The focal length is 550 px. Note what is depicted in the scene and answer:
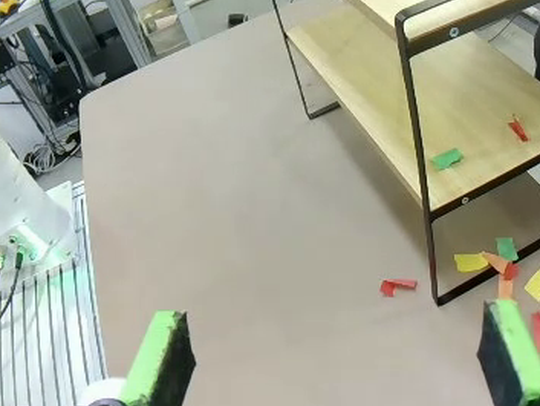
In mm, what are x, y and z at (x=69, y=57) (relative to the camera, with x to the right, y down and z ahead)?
(-891, -623, 2272)

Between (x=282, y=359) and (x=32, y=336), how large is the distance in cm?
54.1

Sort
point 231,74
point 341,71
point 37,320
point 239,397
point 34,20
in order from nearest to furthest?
point 239,397 → point 341,71 → point 37,320 → point 231,74 → point 34,20

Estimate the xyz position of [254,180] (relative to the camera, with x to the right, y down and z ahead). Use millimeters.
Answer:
(-23, -33, 814)

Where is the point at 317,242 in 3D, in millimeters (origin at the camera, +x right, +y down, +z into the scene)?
(60, 51, 704)

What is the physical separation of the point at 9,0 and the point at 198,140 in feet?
5.739

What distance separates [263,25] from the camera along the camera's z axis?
111.4cm

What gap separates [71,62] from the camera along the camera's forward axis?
7.492 feet

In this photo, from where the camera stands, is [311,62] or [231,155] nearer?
[311,62]

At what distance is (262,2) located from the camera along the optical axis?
9.653 feet

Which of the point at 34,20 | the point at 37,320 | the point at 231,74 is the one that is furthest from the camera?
the point at 34,20

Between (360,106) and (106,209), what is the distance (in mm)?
465

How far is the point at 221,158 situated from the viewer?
0.868m

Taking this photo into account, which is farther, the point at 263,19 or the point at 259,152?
the point at 263,19

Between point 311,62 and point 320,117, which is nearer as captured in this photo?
point 311,62

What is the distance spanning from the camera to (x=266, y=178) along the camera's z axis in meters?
0.810

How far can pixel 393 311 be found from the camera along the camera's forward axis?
0.605m

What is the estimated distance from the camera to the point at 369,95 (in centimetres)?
61.4

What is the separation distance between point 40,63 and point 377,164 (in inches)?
96.24

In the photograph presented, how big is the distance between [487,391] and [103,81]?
2.283 m

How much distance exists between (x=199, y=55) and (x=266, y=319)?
646mm

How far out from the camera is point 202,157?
88.6cm

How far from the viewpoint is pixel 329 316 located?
2.059 ft
